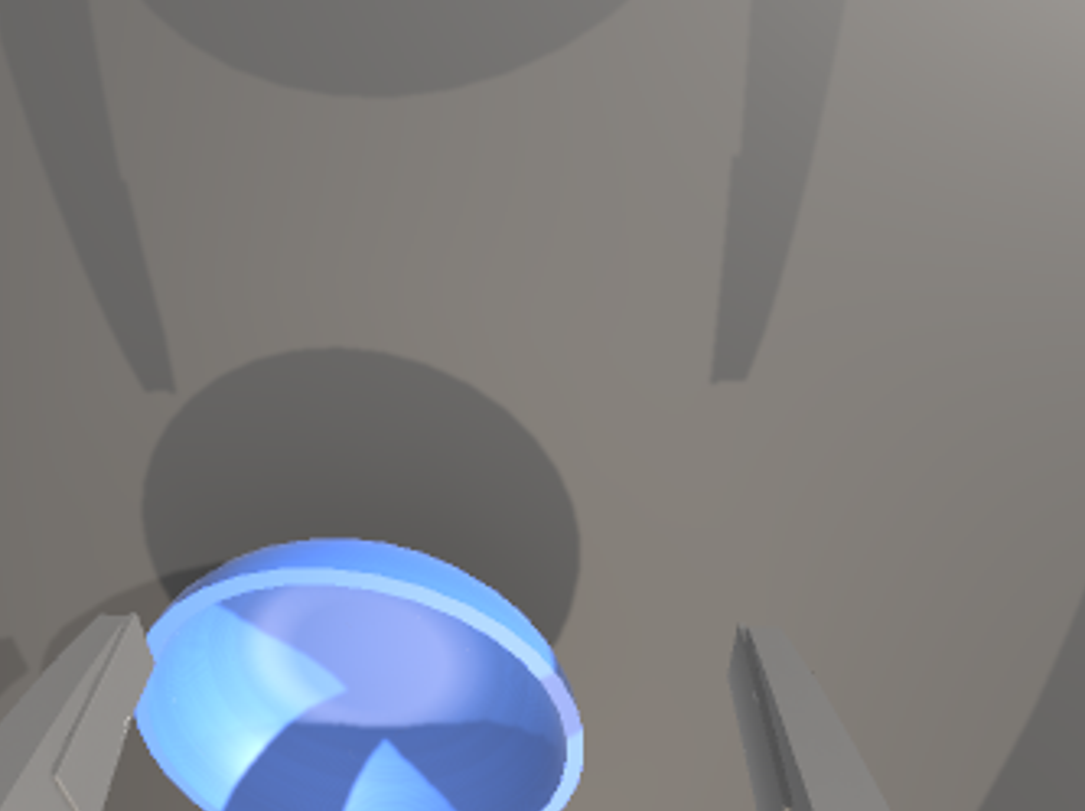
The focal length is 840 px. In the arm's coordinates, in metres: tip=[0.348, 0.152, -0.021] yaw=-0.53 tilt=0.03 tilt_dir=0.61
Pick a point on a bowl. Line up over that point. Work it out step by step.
Bowl: pixel (360, 708)
Going straight down, the gripper lands at: (435, 586)
Gap right in the picture ≈ -0.021 m
Gap up in the picture ≈ -0.046 m
Picture right, in the arm's axes = (cos(yaw), sin(yaw)) = (cos(-0.53), sin(-0.53)) = (0.863, -0.506)
Picture up, in the arm's axes = (-sin(yaw), cos(yaw)) = (0.506, 0.863)
Move = gap right * picture right + gap up * picture up = -0.021 * (0.863, -0.506) + (-0.046) * (0.506, 0.863) = (-0.041, -0.029) m
Goal = tip + move = (0.348, 0.152) + (-0.041, -0.029) = (0.307, 0.123) m
Length of the move = sqrt((-0.041)^2 + (-0.029)^2) = 0.050 m
Lined up before moving (within 0.02 m)? 0.050 >= 0.02, so no
